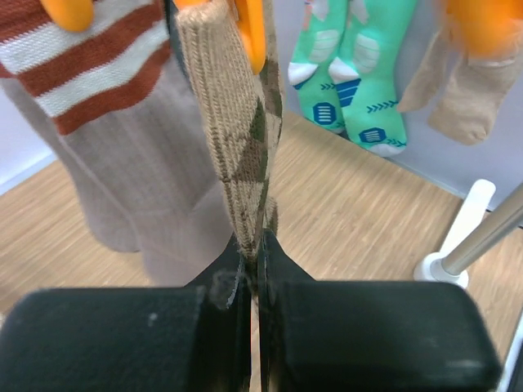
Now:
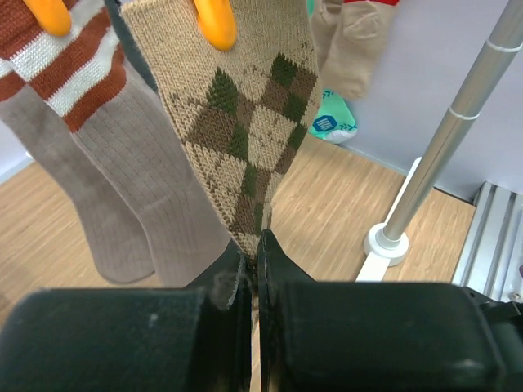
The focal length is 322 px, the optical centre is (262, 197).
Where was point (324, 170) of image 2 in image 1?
[370, 185]
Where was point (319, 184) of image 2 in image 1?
[365, 201]
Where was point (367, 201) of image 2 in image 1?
[418, 224]
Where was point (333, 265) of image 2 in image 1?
hidden
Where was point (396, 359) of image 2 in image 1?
on the gripper
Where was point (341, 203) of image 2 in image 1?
[390, 224]
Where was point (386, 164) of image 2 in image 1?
[437, 182]
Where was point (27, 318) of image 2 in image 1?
on the gripper
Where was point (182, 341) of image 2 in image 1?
on the gripper
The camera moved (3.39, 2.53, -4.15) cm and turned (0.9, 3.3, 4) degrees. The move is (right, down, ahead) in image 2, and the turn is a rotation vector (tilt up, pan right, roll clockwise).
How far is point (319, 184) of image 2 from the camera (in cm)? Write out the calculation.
Same point in image 1: (365, 201)
Lens distortion: small
With the camera's turn undone = (365, 201) rotated by (-0.9, -3.3, -4) degrees = (345, 200)
Shift in x = 345 − 319 = 26 px
Pixels from centre = 345 − 262 = 83 px
Depth = (focal length × move right − pixels from centre × move ahead) ÷ shift = (322 × 3.39 − 83 × (-4.15)) ÷ 26 = (1091.58 − (-344.45)) ÷ 26 = 1436.03 ÷ 26 = 55.2 cm
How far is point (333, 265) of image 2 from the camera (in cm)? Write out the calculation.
Same point in image 1: hidden, so can't triangulate
Estimated depth ≈ 46.1 cm
